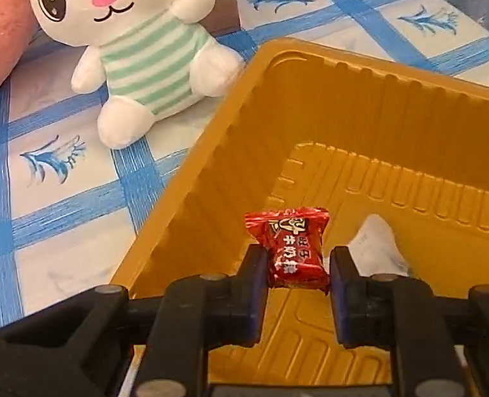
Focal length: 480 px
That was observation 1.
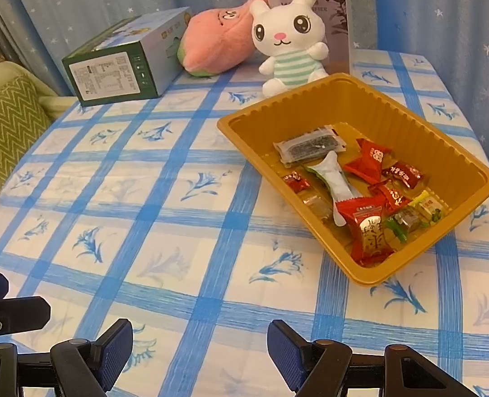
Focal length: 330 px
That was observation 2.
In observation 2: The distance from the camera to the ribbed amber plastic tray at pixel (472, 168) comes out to 12.1 inches.
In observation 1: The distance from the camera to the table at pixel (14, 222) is 12.6 inches.
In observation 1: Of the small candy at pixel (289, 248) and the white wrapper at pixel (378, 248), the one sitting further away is the white wrapper.
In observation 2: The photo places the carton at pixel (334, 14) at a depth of 19.6 inches.
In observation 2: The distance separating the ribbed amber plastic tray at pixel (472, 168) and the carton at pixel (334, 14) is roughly 13.6 inches.
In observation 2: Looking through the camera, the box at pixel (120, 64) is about 23.3 inches away.
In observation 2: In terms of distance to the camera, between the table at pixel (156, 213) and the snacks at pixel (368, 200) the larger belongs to the table.
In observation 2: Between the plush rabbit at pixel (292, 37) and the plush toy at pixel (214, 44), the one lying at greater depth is the plush toy.
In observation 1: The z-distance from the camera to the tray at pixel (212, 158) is 9.8 inches.
